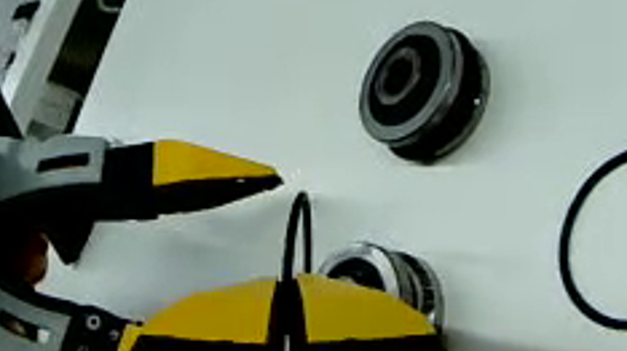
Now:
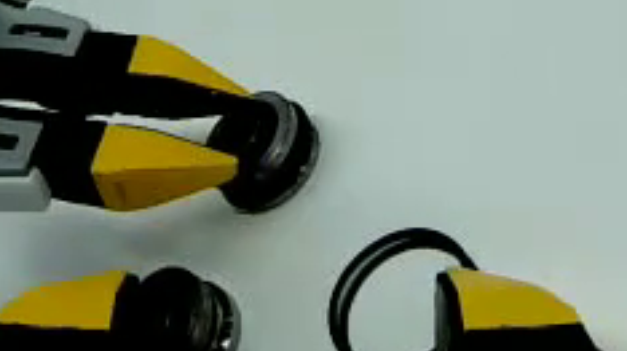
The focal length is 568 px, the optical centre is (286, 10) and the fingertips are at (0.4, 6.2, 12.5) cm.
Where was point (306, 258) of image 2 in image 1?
[509, 197]
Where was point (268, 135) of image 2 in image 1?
[433, 72]
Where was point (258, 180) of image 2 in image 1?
[433, 124]
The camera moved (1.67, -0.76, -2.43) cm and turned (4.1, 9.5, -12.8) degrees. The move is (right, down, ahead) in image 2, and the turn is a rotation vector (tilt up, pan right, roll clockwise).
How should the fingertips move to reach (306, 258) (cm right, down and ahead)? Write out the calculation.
Match in image 1: (509, 197)
Lens distortion: too large to triangulate
Estimated depth ≈ 16.8 cm
Right of the camera ≈ 0.6 cm
Down from the camera ≈ 7.9 cm
From the fingertips = (right, down, depth) - fingertips = (0.6, 7.9, 16.8) - (0.4, 6.2, 12.5) = (0.2, 1.7, 4.3) cm
Would closing now pinch that exact spot? no
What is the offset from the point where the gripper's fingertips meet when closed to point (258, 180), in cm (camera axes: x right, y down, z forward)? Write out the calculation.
Match in image 1: (433, 124)
Lens distortion: too large to triangulate
Estimated depth ≈ 18.5 cm
Right of the camera ≈ -1.0 cm
Down from the camera ≈ 5.7 cm
From the fingertips = (right, down, depth) - fingertips = (-1.0, 5.7, 18.5) - (0.4, 6.2, 12.5) = (-1.4, -0.5, 6.0) cm
Would closing now pinch that exact spot? no
